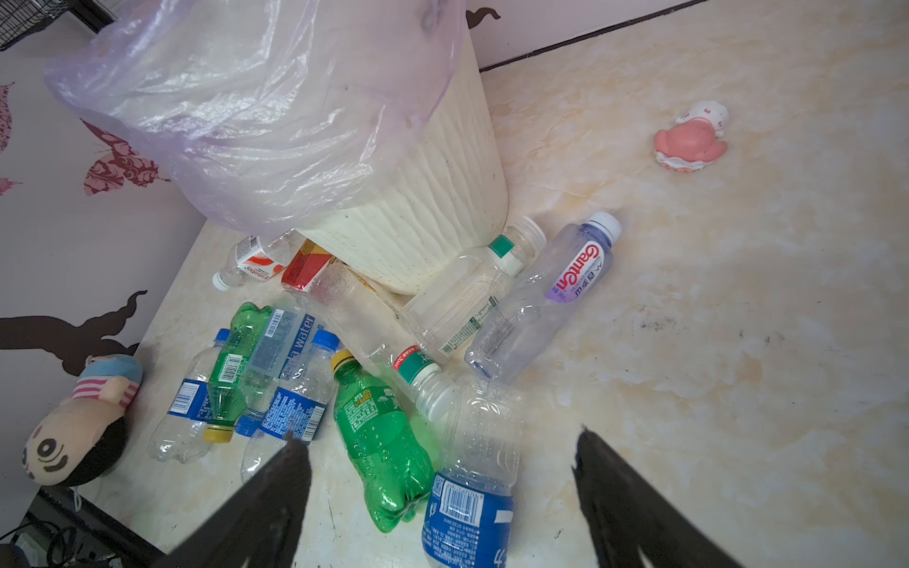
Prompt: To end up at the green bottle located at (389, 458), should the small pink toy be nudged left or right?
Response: Left.

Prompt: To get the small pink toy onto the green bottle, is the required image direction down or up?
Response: Down.

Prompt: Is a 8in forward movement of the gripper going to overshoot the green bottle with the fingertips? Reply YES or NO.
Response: YES.

